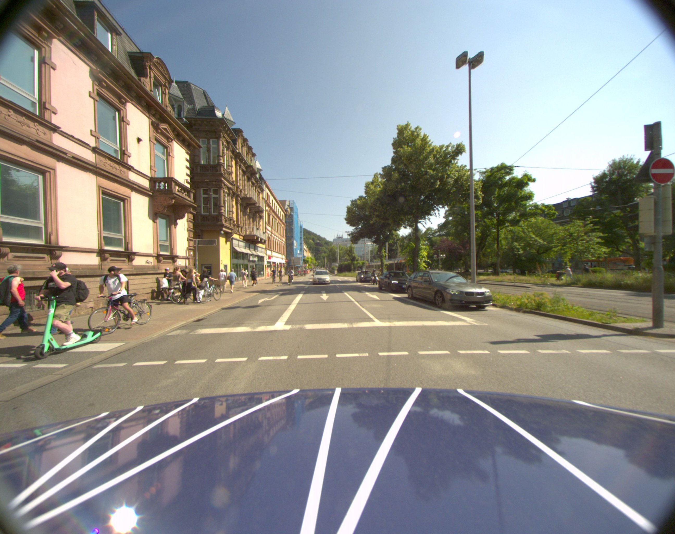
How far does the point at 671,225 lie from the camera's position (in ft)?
99.4

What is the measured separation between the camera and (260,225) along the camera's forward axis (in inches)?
1426

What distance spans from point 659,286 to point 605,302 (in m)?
6.97

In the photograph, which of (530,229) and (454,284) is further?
(530,229)

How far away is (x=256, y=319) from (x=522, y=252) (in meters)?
65.1

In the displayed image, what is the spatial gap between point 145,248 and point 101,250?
246cm

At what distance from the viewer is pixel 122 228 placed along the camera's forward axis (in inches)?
417

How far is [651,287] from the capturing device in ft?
45.1

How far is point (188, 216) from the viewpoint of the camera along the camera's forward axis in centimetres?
1563

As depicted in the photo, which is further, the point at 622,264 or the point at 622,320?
the point at 622,264

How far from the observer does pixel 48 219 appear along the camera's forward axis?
760cm

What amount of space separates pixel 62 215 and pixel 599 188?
57967mm

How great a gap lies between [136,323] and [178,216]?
9.04 metres

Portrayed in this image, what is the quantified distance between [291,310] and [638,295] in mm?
17783

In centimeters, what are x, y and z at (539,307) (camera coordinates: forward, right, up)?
(808, 685, -127)

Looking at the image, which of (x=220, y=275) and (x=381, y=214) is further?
(x=381, y=214)

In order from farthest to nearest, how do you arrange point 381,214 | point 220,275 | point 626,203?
point 626,203
point 381,214
point 220,275

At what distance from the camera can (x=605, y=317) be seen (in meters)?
7.09

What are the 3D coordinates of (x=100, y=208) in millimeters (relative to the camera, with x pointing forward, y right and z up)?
(9374, -9439, 2417)

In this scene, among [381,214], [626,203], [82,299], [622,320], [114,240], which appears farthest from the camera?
[626,203]

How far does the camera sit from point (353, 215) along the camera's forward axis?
1128 inches

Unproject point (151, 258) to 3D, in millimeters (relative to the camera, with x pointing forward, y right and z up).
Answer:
(12219, -9674, 568)

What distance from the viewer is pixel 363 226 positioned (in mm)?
28001
